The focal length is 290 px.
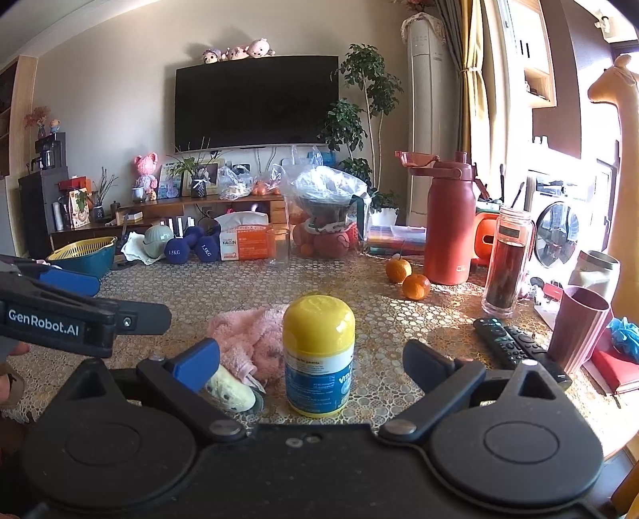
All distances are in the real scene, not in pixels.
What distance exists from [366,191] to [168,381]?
0.685 meters

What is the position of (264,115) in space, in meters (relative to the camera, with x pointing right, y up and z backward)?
(-0.331, 1.075, -1.832)

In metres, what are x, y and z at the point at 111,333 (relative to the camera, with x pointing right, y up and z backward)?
(-0.090, -0.027, -0.109)

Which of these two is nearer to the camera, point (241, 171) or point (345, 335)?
point (345, 335)

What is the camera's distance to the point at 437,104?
1486 millimetres

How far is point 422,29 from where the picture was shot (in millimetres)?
1324

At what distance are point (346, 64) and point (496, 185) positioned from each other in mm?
1185

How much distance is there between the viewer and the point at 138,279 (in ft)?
1.867

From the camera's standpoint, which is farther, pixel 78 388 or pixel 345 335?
pixel 345 335

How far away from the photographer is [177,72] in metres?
1.686

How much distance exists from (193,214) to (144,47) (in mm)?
1592

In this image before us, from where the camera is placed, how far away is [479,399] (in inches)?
3.02

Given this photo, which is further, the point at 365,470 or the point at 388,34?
the point at 388,34

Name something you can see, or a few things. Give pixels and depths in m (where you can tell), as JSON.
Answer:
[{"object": "yellow-capped bottle", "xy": [318, 359], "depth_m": 0.223}, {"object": "maroon cup", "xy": [579, 327]}, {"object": "red flask", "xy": [449, 224], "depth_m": 0.511}, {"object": "glass bottle", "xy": [507, 264]}]

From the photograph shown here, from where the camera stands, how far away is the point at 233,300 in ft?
1.613

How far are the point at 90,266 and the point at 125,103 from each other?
84.56 inches

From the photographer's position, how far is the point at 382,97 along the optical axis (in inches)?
64.77

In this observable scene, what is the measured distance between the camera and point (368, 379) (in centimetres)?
31.0
